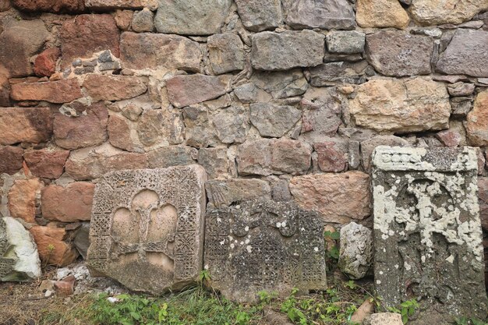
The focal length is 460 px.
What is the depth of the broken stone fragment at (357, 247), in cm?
289.5
